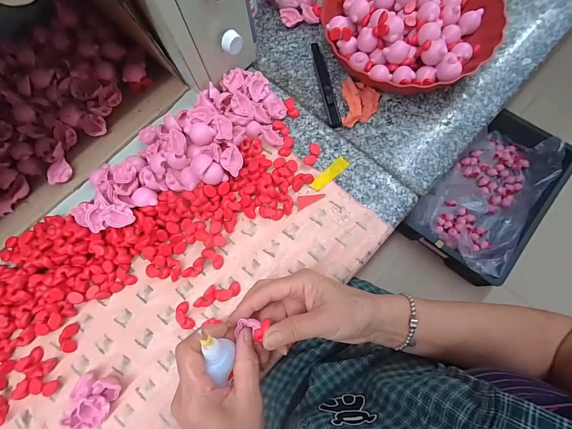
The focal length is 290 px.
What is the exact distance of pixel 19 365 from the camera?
1.086 feet

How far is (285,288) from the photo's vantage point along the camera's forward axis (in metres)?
0.284

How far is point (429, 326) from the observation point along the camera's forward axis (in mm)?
312

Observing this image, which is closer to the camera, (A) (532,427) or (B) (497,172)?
(A) (532,427)

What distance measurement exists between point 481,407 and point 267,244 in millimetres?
247

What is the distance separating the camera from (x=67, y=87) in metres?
0.407

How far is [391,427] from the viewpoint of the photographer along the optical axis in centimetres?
23.3

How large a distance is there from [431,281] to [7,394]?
3.740 feet

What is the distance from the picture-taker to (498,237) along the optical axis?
3.424 feet

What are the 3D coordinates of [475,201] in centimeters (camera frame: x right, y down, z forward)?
(72.1, -5.1, 109.6)

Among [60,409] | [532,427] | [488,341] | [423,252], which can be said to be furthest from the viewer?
[423,252]

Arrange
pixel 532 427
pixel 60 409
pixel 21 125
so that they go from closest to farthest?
pixel 532 427, pixel 60 409, pixel 21 125

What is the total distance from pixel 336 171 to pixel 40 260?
37.9 cm

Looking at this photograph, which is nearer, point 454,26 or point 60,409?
point 60,409

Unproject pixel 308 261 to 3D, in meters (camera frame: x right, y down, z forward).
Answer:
(0.028, 0.058, 0.354)

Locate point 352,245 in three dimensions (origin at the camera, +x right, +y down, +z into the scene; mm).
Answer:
(83, 39, 359)

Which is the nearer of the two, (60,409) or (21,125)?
(60,409)

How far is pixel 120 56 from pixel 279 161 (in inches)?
11.26

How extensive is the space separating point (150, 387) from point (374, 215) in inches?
13.10

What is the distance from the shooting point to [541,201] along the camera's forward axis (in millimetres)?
1019

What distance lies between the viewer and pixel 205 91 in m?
0.398

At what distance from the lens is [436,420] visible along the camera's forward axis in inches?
8.41

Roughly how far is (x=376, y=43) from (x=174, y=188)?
34.2cm
